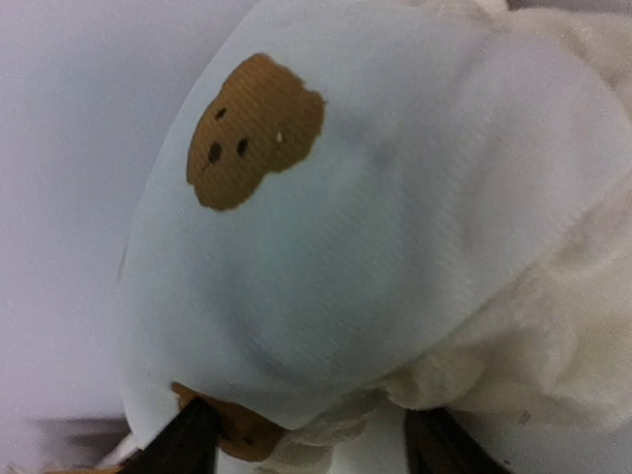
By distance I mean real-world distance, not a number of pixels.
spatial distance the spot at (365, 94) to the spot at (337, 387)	2.5 inches
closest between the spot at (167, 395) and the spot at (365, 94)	the spot at (365, 94)
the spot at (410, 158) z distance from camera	2.6 inches
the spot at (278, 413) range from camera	3.1 inches
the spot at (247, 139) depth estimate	3.2 inches
